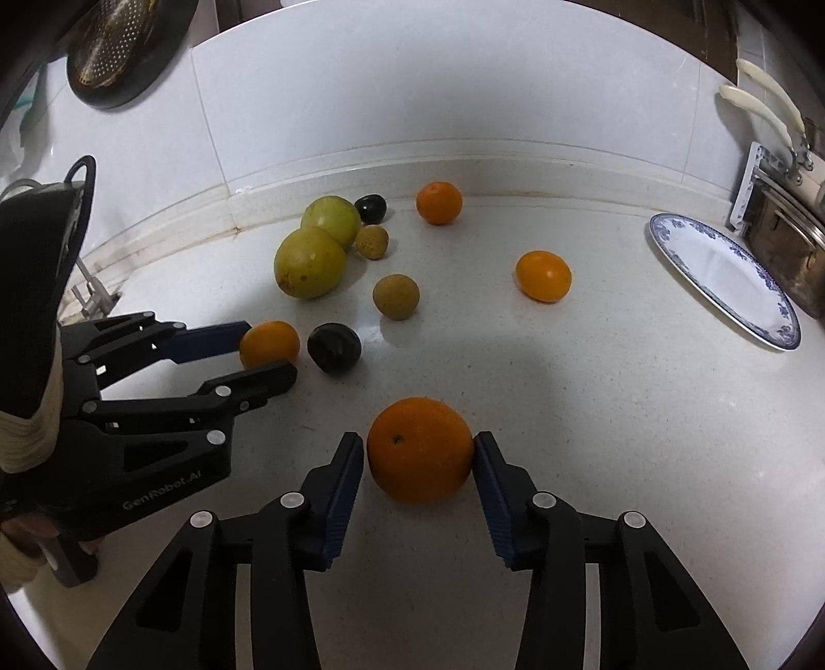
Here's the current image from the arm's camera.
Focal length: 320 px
**Ignore everything else; how wide is the dark fruit at <333, 345>?**
about 2.7 cm

**Could you figure out which of the large green round fruit at <336, 215> and the dark fruit at <333, 345> is farther away?**
the large green round fruit

**What's the 3D distance the dark fruit at <333, 345> to the large green round fruit at <336, 215>?**
about 11.4 cm

